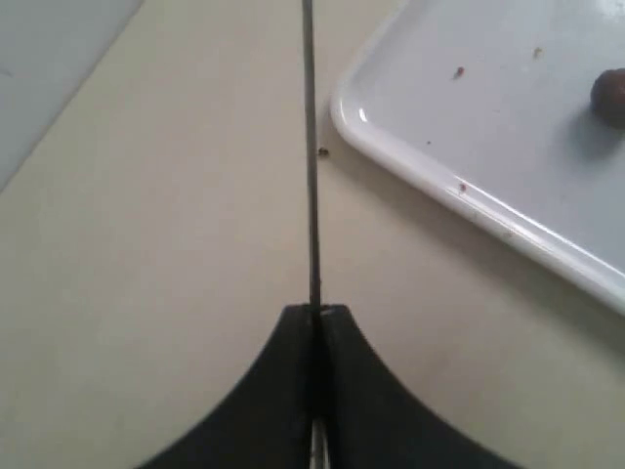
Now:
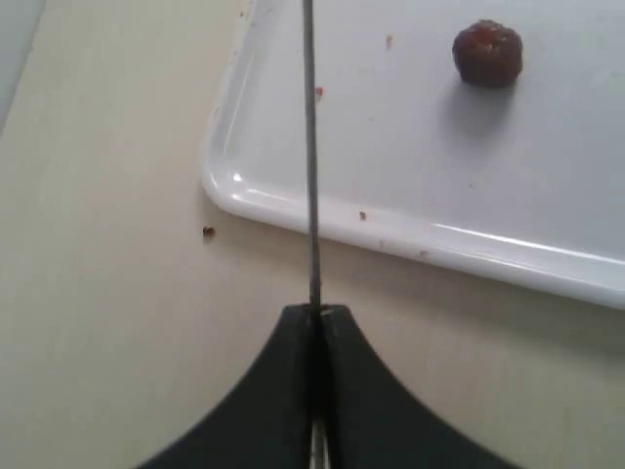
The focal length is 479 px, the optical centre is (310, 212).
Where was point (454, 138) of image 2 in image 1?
[565, 154]
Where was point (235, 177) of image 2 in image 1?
[362, 115]
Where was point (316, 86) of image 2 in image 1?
[458, 64]
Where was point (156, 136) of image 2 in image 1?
[298, 52]
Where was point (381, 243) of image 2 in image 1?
[474, 215]
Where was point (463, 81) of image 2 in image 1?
[592, 112]
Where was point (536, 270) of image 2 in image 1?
[595, 281]
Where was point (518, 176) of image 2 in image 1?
[606, 204]
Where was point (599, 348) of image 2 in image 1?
[616, 356]
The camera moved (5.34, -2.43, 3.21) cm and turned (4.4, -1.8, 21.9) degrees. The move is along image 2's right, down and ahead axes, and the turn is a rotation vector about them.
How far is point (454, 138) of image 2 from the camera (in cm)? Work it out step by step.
Same point in image 1: (565, 154)
Lens distortion: small
Without the rotation = (565, 154) rotated by (-4.4, 1.8, -21.9) degrees = (547, 96)
Shift in x = 547 - 454 = 93 px
Pixels from centre = 547 - 310 = 237 px
Depth = (focal length × move right - pixels from centre × move ahead) / shift = (479 × 5.34 - 237 × 3.21) / 93 = (2557.86 - 760.77) / 93 = 1797.09 / 93 = 19.3 cm
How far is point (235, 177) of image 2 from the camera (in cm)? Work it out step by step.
Same point in image 1: (362, 115)
Lens distortion: small
Without the rotation = (362, 115) rotated by (-4.4, 1.8, -21.9) degrees = (343, 137)
Shift in x = 343 - 235 = 108 px
Pixels from centre = 343 - 310 = 33 px
Depth = (focal length × move right - pixels from centre × move ahead) / shift = (479 × 5.34 - 33 × 3.21) / 108 = (2557.86 - 105.93) / 108 = 2451.93 / 108 = 22.7 cm
